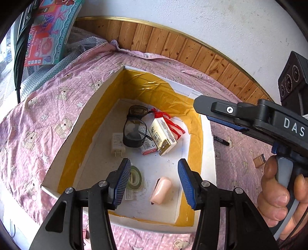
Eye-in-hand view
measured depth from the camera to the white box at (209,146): 7.8 inches.
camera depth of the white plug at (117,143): 9.7 inches.
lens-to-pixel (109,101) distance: 10.6 inches.
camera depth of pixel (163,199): 7.9 inches.
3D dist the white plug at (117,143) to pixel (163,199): 5.9 inches.
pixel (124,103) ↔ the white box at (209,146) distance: 10.2 inches.
